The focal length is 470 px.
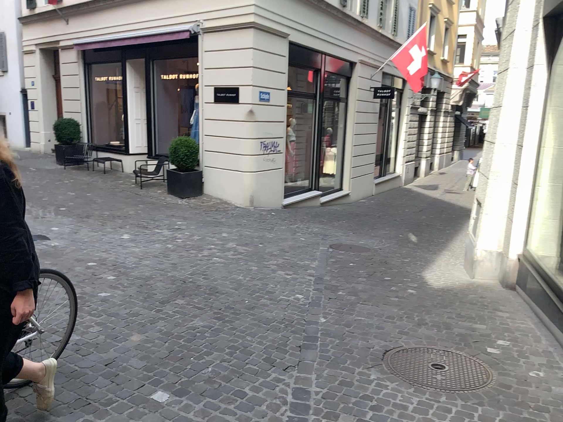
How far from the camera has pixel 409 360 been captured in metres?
3.40

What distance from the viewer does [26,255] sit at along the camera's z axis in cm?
185

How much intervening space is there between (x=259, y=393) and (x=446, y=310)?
249 cm

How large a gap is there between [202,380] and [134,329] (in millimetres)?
927

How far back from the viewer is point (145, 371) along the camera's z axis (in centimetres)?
294

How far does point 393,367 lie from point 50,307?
276 centimetres

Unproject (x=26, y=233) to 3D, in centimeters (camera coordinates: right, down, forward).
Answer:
(-99, 9, 185)

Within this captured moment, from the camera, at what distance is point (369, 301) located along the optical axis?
15.6 feet

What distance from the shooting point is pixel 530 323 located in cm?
423

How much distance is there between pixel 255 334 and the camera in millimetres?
3719

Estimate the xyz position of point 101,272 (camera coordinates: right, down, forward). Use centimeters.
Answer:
(-183, 64, 488)

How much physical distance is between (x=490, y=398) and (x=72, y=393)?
8.13ft

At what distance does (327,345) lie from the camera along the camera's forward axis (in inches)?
143

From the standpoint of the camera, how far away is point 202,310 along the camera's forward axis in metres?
4.13

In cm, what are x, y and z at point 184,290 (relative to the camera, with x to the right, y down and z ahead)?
(-91, 78, 462)

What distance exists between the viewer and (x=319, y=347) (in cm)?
357
